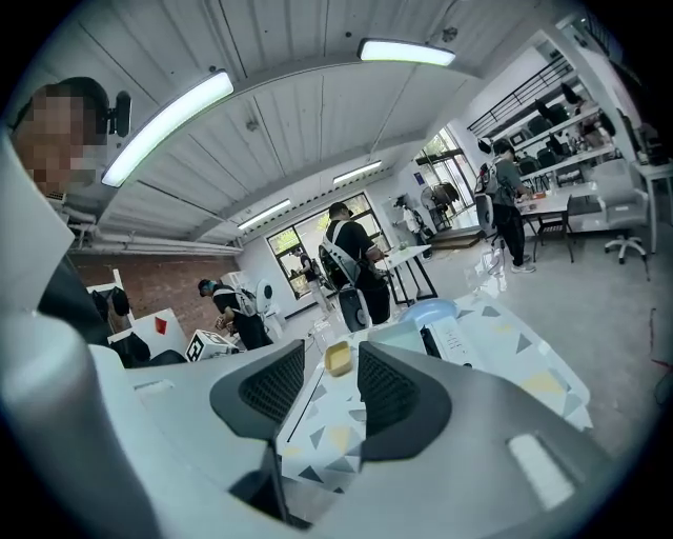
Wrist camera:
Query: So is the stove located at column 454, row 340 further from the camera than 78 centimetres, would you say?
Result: No.
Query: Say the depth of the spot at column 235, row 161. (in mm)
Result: 1683 millimetres.
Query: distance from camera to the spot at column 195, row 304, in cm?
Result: 229.9 centimetres.
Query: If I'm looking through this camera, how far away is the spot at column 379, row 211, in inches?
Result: 164.2 inches.
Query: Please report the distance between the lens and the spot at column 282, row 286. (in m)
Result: 4.306 metres.
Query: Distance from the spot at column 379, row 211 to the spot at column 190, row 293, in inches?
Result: 185.6 inches.
